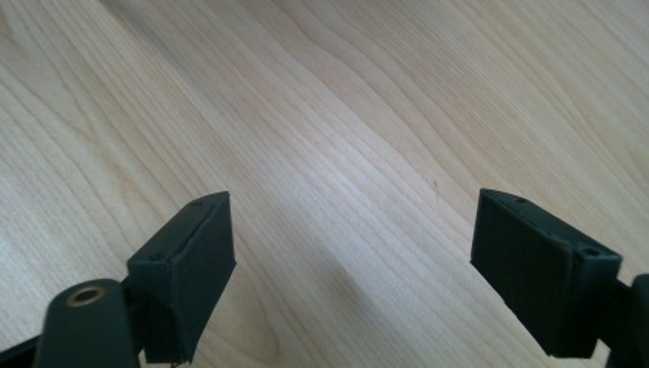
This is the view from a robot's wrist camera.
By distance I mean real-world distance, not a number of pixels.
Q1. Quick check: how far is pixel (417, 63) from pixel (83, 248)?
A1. Approximately 0.176 m.

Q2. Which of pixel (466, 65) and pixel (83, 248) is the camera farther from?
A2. Pixel (466, 65).

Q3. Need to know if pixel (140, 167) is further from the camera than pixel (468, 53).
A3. No.

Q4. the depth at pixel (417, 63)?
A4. Approximately 0.186 m.

